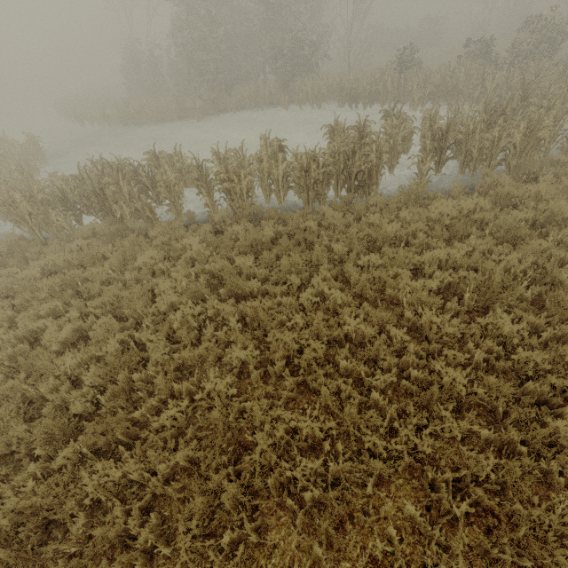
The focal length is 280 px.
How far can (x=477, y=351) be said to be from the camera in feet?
15.1

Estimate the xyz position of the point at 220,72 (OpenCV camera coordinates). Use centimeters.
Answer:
(-530, -1768, 2372)

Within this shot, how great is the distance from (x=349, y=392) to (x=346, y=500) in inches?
54.8

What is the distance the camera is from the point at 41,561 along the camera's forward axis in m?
3.57

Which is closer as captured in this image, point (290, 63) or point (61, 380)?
point (61, 380)

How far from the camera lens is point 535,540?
9.86 ft

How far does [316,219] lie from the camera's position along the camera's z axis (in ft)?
27.3

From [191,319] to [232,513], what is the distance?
343 centimetres

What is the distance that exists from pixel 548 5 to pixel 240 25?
30083 mm

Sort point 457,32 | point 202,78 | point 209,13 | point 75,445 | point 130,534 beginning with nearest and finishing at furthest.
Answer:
point 130,534, point 75,445, point 209,13, point 202,78, point 457,32

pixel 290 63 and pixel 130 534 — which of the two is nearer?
pixel 130 534

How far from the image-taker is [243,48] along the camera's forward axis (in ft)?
82.9

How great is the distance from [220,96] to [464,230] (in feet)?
81.5

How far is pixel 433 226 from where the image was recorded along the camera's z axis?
24.5 ft

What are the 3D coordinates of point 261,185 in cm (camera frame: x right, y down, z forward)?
(-77, -332, 962)

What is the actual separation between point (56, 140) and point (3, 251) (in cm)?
2299

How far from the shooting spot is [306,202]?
912 centimetres

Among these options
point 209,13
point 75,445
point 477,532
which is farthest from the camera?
point 209,13

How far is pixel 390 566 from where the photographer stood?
313 cm

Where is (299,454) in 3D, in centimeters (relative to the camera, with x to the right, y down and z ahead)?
(21, 231, 384)

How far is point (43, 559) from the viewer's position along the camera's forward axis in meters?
3.58
